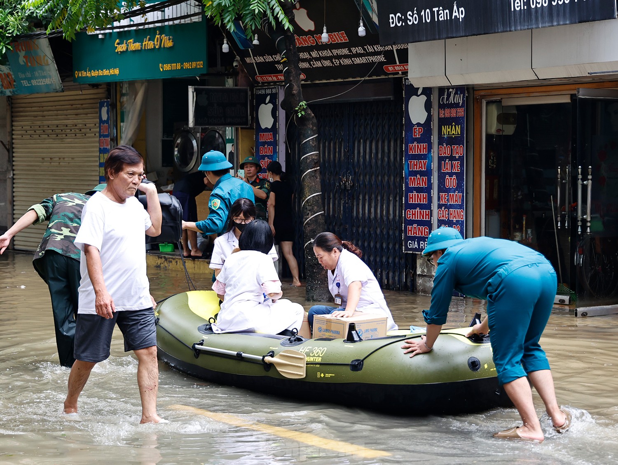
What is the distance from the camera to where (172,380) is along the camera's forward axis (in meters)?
12.2

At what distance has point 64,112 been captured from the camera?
29.5 metres

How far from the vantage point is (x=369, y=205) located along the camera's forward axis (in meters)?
20.5

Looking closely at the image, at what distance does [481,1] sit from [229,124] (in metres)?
7.40

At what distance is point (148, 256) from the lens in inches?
1003

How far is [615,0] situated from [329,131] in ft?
25.7

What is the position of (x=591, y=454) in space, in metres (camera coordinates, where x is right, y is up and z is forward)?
(1.54, -1.21, 8.29)

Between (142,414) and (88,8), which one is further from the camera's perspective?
(88,8)

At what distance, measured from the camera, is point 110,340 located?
9.45 metres

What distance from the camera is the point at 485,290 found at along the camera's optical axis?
29.6 ft

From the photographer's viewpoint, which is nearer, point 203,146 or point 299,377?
point 299,377

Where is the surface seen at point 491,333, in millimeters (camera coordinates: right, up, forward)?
(1065, -594, 8909)

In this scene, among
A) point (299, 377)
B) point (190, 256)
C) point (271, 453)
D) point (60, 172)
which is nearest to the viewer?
point (271, 453)

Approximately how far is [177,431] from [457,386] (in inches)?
71.6

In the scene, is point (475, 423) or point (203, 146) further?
point (203, 146)

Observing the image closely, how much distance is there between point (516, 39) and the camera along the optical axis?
16069 mm

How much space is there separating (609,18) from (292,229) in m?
7.97

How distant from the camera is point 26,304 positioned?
18633mm

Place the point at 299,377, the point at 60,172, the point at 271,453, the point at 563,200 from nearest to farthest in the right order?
the point at 271,453 < the point at 299,377 < the point at 563,200 < the point at 60,172

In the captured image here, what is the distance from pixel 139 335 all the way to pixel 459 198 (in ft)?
31.0

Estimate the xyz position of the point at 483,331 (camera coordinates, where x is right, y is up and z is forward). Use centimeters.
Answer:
(116, -66, 1012)

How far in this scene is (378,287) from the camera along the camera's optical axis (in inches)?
469

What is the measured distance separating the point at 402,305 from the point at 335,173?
13.0 feet
